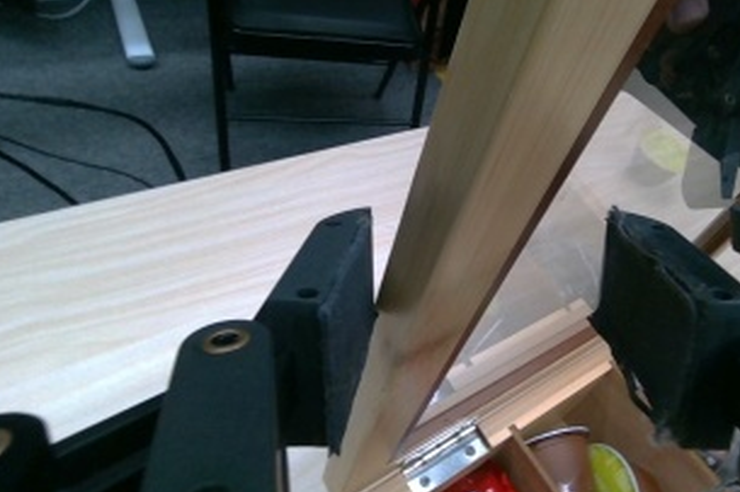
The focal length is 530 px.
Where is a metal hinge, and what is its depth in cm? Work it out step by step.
Pixel: (452, 452)
Edge pixels: (407, 479), (481, 437)
Size in pixels = √((481 − 407)² + (479 − 437)²) = 85 px
Real size ≈ 3.6 cm
Depth = focal length × real size ÷ size in pixels = 530 × 3.6 ÷ 85 = 22.4 cm
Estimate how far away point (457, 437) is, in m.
0.222
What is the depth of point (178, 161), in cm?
124.6
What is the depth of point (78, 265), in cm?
31.7
